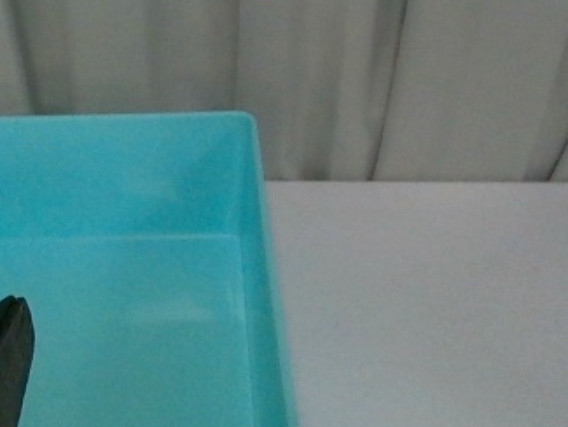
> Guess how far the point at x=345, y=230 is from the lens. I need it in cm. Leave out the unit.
54.1
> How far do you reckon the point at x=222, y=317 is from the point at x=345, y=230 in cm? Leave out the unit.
13.4
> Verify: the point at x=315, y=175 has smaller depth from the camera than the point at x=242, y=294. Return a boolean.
False
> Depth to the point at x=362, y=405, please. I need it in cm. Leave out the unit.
40.9
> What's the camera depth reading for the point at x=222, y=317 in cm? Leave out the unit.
45.3
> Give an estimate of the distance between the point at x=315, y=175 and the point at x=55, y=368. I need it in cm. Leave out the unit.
27.1
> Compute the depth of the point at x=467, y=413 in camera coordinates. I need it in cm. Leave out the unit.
40.9
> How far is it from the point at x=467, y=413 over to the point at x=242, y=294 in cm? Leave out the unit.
15.6
